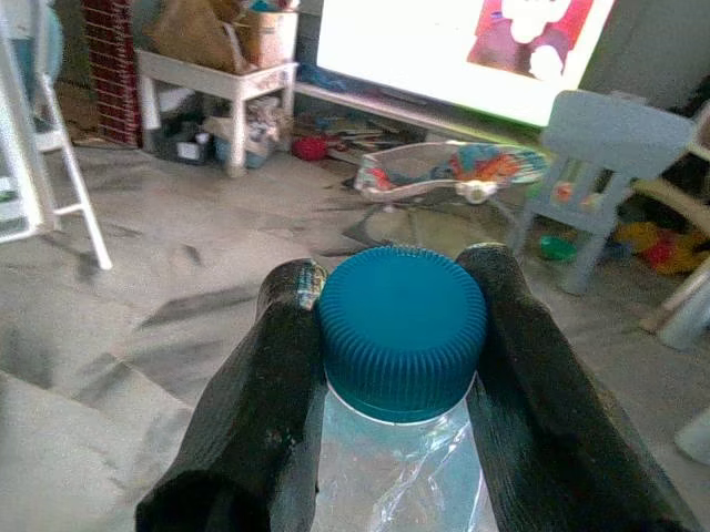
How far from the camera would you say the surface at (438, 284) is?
It's roughly 81 millimetres from the lens.
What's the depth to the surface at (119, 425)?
The surface at (119, 425) sits about 877 millimetres away.
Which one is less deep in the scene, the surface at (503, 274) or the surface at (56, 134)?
The surface at (503, 274) is closest.
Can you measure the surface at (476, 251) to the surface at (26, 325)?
Estimated: 1226 millimetres.
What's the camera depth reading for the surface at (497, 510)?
68 millimetres, roughly.
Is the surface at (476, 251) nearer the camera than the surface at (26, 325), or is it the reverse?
The surface at (476, 251), by the look of it.
